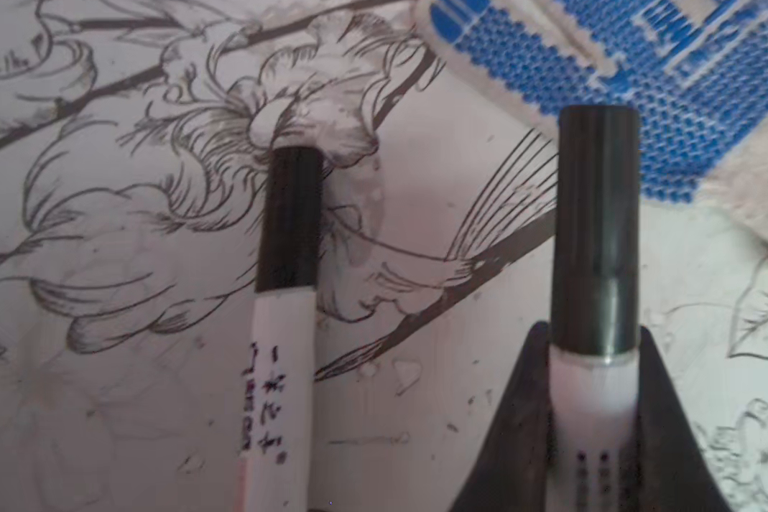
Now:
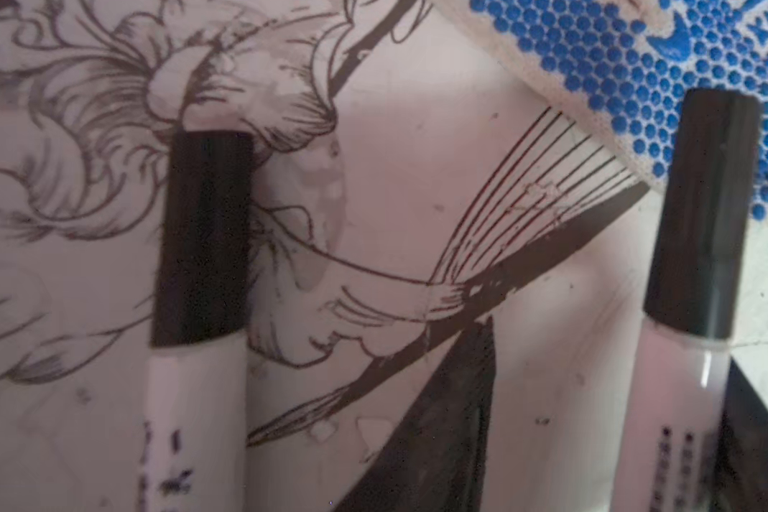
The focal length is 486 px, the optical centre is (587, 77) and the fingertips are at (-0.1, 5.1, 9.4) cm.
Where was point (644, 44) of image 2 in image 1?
[595, 82]
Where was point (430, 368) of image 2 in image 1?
[447, 322]
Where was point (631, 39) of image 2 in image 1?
[585, 78]
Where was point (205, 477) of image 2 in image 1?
[292, 384]
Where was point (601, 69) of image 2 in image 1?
[565, 99]
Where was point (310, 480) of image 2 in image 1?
[359, 407]
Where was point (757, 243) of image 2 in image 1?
[689, 225]
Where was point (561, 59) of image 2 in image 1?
[536, 94]
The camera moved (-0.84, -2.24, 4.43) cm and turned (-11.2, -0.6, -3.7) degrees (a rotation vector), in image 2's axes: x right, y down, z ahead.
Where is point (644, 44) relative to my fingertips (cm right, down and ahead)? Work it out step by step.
In image 1: (595, 82)
Lens distortion: small
With the camera's turn undone = (595, 82) rotated by (11.2, 0.6, 3.7) degrees = (603, -13)
Parallax in y = -13 − 44 = -57 px
Pixels from centre = -13 − 77 = -90 px
Depth = (focal length × move down − pixels from centre × move ahead) ÷ parallax = (486 × (-2.24) − (-90) × 4.43) ÷ (-57) = (-1088.64 − (-398.7)) ÷ (-57) = -689.94 ÷ (-57) = 12.1 cm
Right of the camera = (x − centre x) × depth ÷ focal length = (644 − 587) × 12.1 ÷ 486 = 1.4 cm
Down from the camera = (y − centre y) × depth ÷ focal length = (44 − 77) × 12.1 ÷ 486 = -0.8 cm
From the fingertips = (right, down, depth) − fingertips = (1.4, -0.8, 12.1) − (-0.1, 5.1, 9.4) = (1.5, -5.9, 2.7) cm
Between the fingers? no
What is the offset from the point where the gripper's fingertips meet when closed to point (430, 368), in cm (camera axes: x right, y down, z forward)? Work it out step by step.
In image 1: (447, 322)
Lens distortion: small
With the camera's turn undone = (447, 322) rotated by (11.2, 0.6, 3.7) degrees = (451, 203)
Parallax in y = 203 − 368 = -165 px
Pixels from centre = 203 − 77 = 126 px
Depth = (focal length × move down − pixels from centre × move ahead) ÷ parallax = (486 × (-2.24) − 126 × 4.43) ÷ (-165) = (-1088.64 − 558.18) ÷ (-165) = -1646.82 ÷ (-165) = 10.0 cm
Right of the camera ≈ -3.2 cm
Down from the camera ≈ 5.6 cm
From the fingertips = (right, down, depth) − fingertips = (-3.2, 5.6, 10.0) − (-0.1, 5.1, 9.4) = (-3.1, 0.5, 0.6) cm
Between the fingers? maybe
